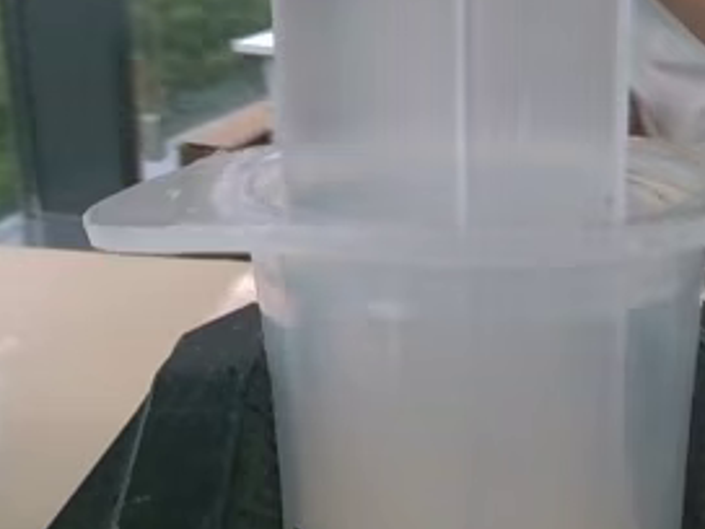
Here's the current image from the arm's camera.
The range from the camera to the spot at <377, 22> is 7.6 centimetres.
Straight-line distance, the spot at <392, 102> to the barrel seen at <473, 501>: 3.0 centimetres.
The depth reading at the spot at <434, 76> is 7.6 centimetres.
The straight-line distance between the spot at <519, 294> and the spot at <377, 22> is 2.3 centimetres.
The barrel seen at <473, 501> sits 7.5 centimetres from the camera.
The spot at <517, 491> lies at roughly 7.5 centimetres from the camera.
